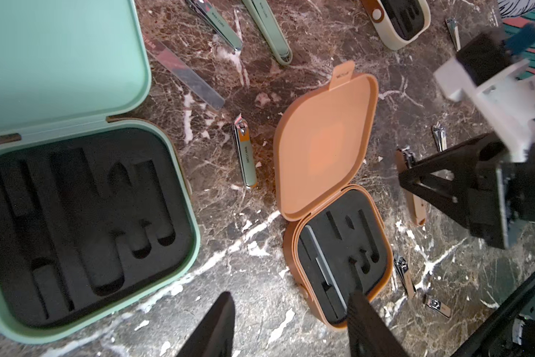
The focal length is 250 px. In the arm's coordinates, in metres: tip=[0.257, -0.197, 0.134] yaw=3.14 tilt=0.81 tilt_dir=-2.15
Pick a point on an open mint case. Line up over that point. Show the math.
Open mint case: pixel (40, 46)
Going straight down, the gripper lands at: (215, 257)
Offset right in the picture ~ -0.108 m
Offset up in the picture ~ 0.115 m
Picture right, in the arm's axes = (cos(yaw), sin(yaw)) = (cos(3.14), sin(3.14)) = (-1.000, 0.002)
Picture up, in the arm's axes = (-sin(yaw), cos(yaw)) = (-0.002, -1.000)
Move = offset right * picture right + offset up * picture up = -0.108 * (-1.000, 0.002) + 0.115 * (-0.002, -1.000) = (0.108, -0.115) m
Target = tip + move = (0.257, -0.197) + (0.108, -0.115) = (0.365, -0.312) m
Distance to move = sqrt(0.108**2 + (-0.115)**2) = 0.158 m
Lined up already (within 0.02 m)? 0.158 >= 0.02, so no
